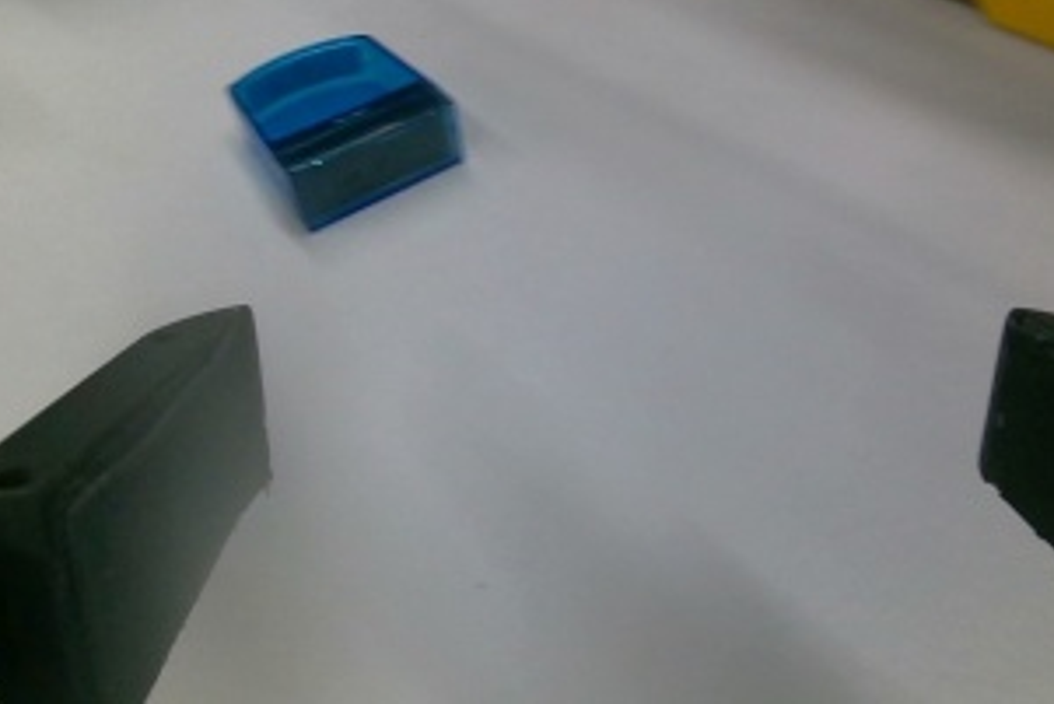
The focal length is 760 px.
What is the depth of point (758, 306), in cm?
18.4
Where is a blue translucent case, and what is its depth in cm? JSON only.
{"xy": [348, 117], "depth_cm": 20.8}
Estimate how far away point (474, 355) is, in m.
0.18
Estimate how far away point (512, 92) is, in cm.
24.7
